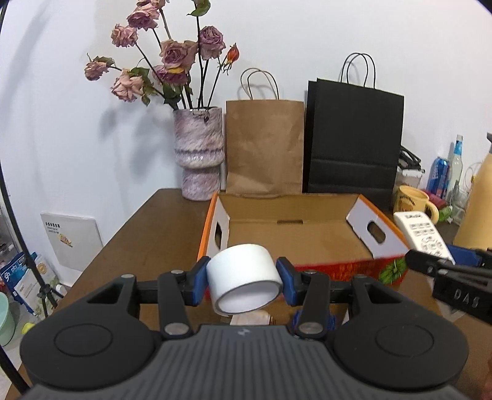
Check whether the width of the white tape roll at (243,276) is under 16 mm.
No
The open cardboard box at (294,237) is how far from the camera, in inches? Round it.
Close to 18 in.
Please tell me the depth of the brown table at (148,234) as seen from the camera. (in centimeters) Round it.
Close to 46 cm.
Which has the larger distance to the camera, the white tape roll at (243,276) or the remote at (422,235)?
Probably the remote.
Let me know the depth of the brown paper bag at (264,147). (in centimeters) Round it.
58 cm.
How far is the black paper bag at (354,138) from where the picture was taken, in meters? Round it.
It's about 0.51 m away.
